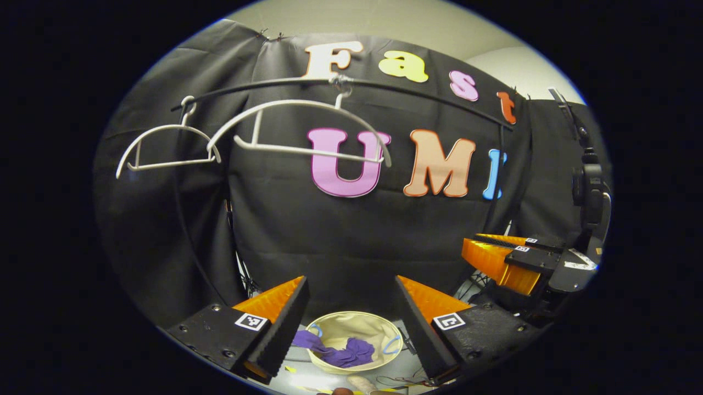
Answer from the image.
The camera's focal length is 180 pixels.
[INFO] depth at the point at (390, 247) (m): 0.689
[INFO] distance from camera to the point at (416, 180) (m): 0.621
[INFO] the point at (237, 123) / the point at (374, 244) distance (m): 0.817
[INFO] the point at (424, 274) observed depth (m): 0.735
